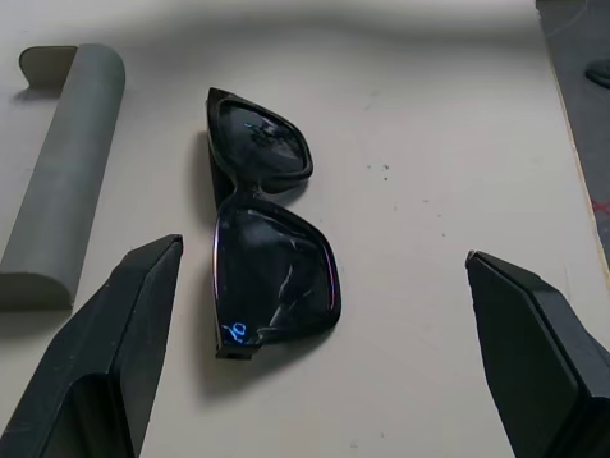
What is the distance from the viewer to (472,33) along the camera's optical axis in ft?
1.10

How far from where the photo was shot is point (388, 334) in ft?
0.64

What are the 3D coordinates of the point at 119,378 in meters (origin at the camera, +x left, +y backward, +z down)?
(0.029, -0.078, 0.024)

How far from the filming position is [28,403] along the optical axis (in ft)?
0.23

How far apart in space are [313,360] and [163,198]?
4.14 inches

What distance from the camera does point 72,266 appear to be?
19.1 centimetres

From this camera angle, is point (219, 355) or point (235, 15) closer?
point (219, 355)

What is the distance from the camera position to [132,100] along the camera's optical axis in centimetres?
28.0

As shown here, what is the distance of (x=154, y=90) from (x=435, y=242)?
17.9 centimetres

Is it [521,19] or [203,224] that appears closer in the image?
[203,224]

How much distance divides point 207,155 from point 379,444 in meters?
0.16

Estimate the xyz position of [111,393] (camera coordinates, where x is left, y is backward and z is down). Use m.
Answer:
(0.030, -0.077, 0.026)

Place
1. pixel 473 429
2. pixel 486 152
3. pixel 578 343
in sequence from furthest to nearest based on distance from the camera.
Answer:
pixel 486 152 → pixel 473 429 → pixel 578 343

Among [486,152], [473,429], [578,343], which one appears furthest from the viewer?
[486,152]

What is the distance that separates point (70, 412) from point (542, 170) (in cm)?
24.5

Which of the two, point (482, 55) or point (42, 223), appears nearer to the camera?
point (42, 223)

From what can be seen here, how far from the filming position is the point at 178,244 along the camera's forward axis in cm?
11.9

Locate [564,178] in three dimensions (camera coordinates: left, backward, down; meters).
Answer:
(-0.127, -0.252, -0.025)

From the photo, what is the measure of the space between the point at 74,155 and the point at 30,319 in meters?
0.07

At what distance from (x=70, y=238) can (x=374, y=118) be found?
6.57 inches

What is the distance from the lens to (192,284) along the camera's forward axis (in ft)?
0.67

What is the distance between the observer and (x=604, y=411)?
78mm

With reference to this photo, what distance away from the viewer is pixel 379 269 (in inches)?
8.40
